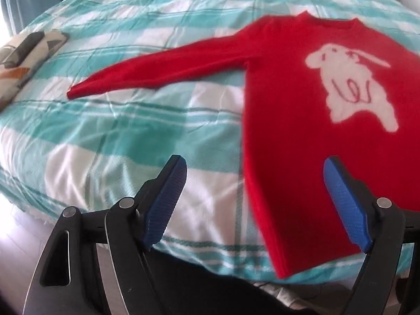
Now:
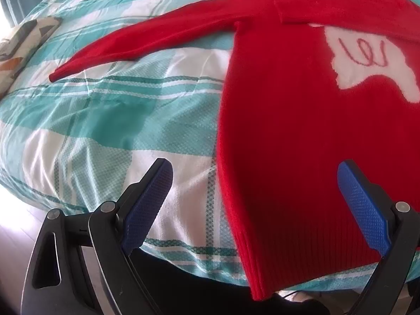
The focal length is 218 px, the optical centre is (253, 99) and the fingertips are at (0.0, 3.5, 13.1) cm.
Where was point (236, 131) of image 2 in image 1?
[256, 154]
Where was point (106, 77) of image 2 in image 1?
[131, 102]
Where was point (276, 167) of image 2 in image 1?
[288, 181]
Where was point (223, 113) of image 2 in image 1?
[244, 140]
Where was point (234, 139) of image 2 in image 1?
[256, 159]
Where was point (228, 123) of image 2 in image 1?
[249, 147]
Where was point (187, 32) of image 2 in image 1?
[202, 67]
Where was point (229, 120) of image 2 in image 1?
[250, 145]
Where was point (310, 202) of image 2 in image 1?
[314, 206]
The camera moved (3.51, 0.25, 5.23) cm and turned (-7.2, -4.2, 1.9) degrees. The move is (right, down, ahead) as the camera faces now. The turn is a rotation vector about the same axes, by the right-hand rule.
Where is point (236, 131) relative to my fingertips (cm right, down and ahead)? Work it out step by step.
In image 1: (256, 154)
Lens distortion: small
Without the rotation = (256, 154) rotated by (7.2, 4.2, -1.9) degrees = (273, 125)
Shift in x = 273 − 236 = 37 px
Pixels from centre = 273 − 253 = 20 px
Depth = (focal length × move right − pixels from centre × move ahead) / shift = (218 × 3.51 − 20 × 5.23) / 37 = (765.18 − 104.6) / 37 = 660.58 / 37 = 17.9 cm
Right of the camera = (x − centre x) × depth / focal length = (236 − 253) × 17.9 / 218 = -1.4 cm
Down from the camera = (y − centre y) × depth / focal length = (131 − 99) × 17.9 / 218 = 2.6 cm
From the fingertips = (right, down, depth) − fingertips = (-1.4, 2.6, 17.9) − (0.0, 3.5, 13.1) = (-1.4, -0.9, 4.8) cm
Is that point where the fingertips would close? no
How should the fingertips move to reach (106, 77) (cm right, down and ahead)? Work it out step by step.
In image 1: (131, 102)
Lens distortion: too large to triangulate
Depth by eye ≈ 22.6 cm
Right of the camera ≈ -18.5 cm
Down from the camera ≈ -2.8 cm
From the fingertips = (right, down, depth) − fingertips = (-18.5, -2.8, 22.6) − (0.0, 3.5, 13.1) = (-18.5, -6.3, 9.5) cm
Is that point where the fingertips would close? no
